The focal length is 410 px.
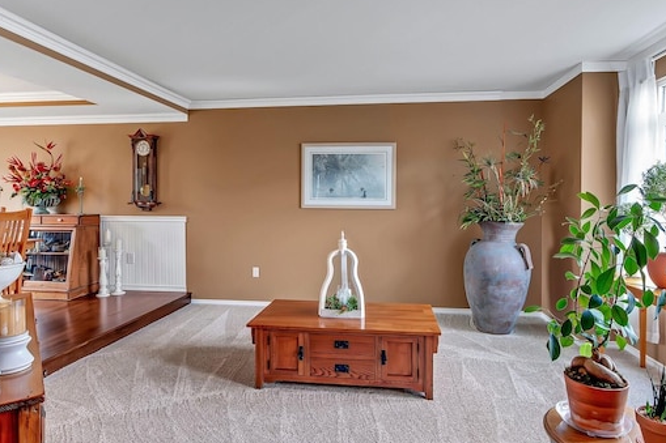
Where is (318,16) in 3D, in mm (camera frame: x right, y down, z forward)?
(-93, -1342, 2679)

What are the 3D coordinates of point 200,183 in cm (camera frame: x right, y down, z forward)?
(-162, -47, 508)

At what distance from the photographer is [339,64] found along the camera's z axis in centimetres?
363

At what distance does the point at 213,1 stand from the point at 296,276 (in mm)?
3138

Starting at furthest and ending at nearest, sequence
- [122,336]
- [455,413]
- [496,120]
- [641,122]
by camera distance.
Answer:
[496,120], [122,336], [641,122], [455,413]

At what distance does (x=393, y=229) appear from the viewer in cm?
472

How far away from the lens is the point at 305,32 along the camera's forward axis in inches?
115

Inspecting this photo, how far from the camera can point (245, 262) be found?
5011 millimetres

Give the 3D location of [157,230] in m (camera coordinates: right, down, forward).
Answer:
(-2.19, 0.11, 5.18)

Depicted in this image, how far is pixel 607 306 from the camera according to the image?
136 cm

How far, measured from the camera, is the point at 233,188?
16.4ft

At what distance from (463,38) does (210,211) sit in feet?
11.3

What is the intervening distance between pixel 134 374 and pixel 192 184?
261 cm

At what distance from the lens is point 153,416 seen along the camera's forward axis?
8.02ft

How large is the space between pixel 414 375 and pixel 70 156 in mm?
5066

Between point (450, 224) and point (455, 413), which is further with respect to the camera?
point (450, 224)

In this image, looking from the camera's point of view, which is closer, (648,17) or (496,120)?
(648,17)

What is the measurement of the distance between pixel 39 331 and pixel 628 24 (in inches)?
205

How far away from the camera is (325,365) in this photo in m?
2.74

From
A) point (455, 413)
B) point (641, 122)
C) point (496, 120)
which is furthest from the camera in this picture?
point (496, 120)

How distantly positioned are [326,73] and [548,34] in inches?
74.0

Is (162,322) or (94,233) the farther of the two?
(94,233)

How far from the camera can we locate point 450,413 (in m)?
2.46
